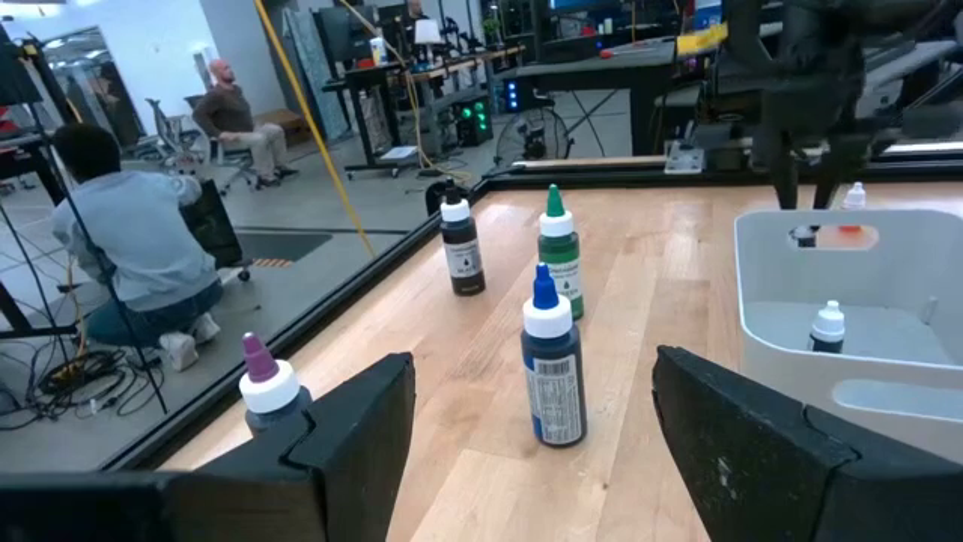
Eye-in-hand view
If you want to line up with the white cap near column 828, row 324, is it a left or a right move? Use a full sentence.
The lateral correction needed for the white cap near column 828, row 324 is to the right.
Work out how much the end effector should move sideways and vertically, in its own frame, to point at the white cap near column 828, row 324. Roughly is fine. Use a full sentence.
Aligning the claw with the white cap near column 828, row 324 in the gripper's own frame takes 21 centimeters right and 8 centimeters down.
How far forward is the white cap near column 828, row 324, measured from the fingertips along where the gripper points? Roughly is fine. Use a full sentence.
The remaining forward travel before the fingers are even with the white cap near column 828, row 324 is 19 centimeters.
